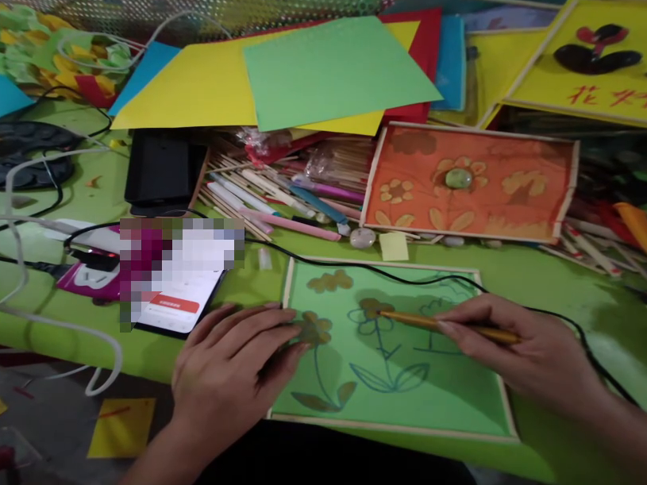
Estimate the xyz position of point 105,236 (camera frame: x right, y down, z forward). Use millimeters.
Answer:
(-184, -7, 194)

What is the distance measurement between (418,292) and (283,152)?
0.262 metres

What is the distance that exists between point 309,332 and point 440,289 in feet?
0.485

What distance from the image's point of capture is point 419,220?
294 mm

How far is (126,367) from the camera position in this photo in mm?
221

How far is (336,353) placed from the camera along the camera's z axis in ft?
0.793

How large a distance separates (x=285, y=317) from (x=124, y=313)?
5.78 inches

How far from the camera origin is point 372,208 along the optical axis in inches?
11.41

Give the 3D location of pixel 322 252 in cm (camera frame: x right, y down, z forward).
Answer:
(-0.2, 1.4, 28.2)

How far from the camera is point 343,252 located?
0.936 feet

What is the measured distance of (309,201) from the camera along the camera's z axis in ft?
0.969

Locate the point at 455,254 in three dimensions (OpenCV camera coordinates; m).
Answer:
(0.147, 0.017, 0.301)

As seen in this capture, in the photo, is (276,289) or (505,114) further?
(505,114)

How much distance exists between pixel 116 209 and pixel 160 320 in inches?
7.46

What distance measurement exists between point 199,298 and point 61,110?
1.567 ft

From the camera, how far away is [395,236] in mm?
287

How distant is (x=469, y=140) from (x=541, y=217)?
137mm

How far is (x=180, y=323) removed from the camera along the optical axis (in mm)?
229

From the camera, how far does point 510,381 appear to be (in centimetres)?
20.1
